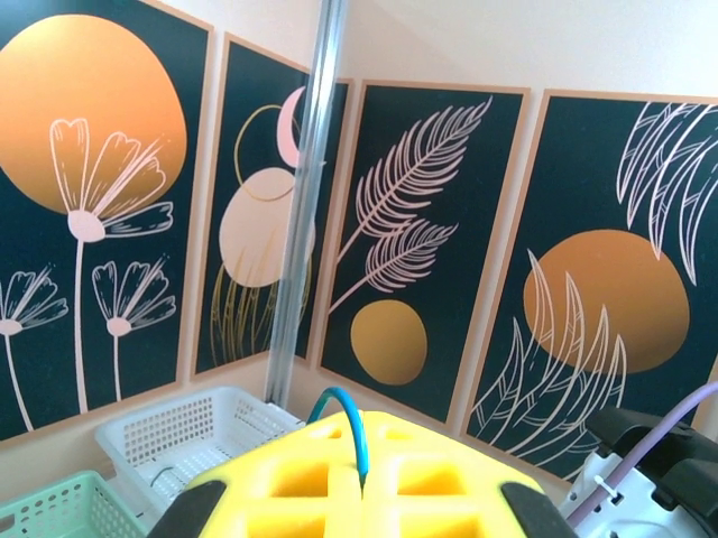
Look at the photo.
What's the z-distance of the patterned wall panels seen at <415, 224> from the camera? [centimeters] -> approximately 84.7 cm
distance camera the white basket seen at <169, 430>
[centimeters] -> approximately 76.9 cm
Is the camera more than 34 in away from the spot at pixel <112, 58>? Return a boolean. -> false
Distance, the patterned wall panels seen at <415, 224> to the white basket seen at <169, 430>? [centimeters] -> approximately 57.7 cm
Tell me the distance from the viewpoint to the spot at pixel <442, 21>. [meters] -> approximately 0.776 m
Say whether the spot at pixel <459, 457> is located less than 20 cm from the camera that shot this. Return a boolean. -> true
